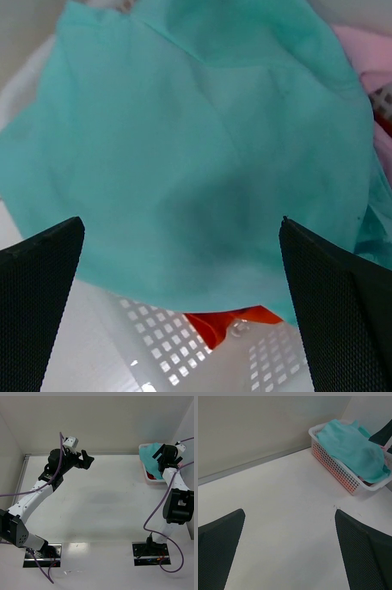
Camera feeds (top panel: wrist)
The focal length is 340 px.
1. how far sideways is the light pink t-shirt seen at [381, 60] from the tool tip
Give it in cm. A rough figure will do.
12 cm right
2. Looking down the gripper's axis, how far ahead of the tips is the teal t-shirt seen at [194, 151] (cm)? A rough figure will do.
6 cm
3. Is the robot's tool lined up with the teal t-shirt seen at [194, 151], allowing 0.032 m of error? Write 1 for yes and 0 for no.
1
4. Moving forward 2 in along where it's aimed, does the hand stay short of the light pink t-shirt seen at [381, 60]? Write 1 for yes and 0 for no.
1
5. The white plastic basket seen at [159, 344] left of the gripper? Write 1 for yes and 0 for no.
1
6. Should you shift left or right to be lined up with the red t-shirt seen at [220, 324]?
right
